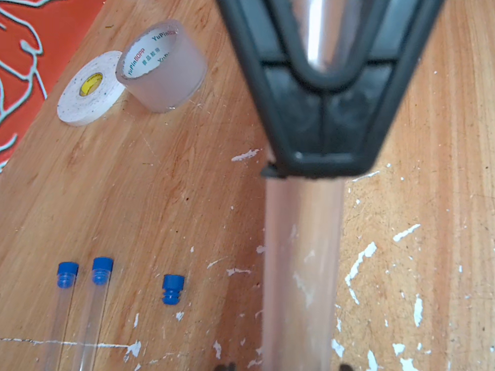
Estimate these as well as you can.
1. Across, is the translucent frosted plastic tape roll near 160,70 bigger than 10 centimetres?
No
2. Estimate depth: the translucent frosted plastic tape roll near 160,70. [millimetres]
I'd say 356 millimetres.
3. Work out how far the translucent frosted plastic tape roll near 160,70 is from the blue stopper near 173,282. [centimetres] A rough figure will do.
Best guess: 22 centimetres.
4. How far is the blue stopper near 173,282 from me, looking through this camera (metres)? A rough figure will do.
Somewhere near 0.26 metres.
